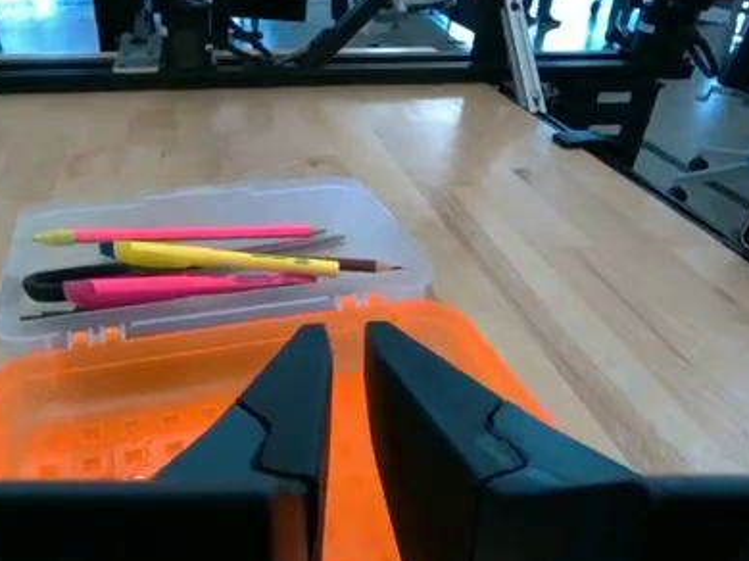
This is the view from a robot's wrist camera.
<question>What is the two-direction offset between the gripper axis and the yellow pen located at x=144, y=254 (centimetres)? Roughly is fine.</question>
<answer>left: 9 centimetres, down: 8 centimetres</answer>
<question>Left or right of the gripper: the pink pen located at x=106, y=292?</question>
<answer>left</answer>
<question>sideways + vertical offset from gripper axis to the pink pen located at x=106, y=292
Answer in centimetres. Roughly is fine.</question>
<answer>left: 10 centimetres, down: 8 centimetres</answer>
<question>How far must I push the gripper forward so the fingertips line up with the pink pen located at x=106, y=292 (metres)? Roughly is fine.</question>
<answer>about 0.20 metres</answer>
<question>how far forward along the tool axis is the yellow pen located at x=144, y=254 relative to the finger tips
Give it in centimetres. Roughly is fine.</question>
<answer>about 24 centimetres</answer>
